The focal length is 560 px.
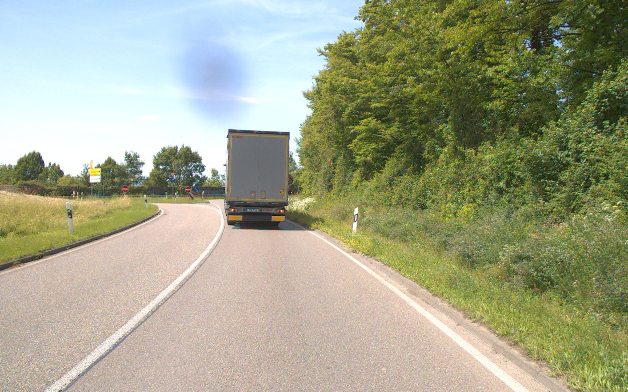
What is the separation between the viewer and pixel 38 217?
20.3 m

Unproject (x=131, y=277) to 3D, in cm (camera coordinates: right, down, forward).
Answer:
(-331, 141, 1026)

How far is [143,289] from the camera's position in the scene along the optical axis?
8938 mm

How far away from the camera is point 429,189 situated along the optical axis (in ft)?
70.1

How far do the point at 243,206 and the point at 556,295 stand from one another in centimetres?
1994

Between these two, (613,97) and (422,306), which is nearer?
(422,306)

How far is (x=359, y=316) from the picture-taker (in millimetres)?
7185

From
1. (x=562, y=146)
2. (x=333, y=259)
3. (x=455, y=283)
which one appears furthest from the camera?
(x=333, y=259)

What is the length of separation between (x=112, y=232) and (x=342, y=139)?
20422mm

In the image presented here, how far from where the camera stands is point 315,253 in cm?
1484

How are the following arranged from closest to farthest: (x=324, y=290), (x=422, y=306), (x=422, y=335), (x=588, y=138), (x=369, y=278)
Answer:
(x=422, y=335), (x=422, y=306), (x=324, y=290), (x=369, y=278), (x=588, y=138)

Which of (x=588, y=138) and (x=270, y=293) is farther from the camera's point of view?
(x=588, y=138)

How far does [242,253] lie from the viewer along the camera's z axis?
14.4 m

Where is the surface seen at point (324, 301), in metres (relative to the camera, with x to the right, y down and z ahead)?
(0.16, 1.45, 8.16)

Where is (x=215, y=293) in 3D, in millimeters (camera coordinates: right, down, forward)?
(-1501, 1415, 8619)

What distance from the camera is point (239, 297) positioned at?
27.3 ft

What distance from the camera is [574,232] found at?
8.70 m

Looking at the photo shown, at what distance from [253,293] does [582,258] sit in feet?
15.3

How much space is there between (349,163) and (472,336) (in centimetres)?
3160

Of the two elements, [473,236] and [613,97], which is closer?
[613,97]

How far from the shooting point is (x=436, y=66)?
1921 cm

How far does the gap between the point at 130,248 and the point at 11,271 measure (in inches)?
182

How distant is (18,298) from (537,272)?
24.8 feet
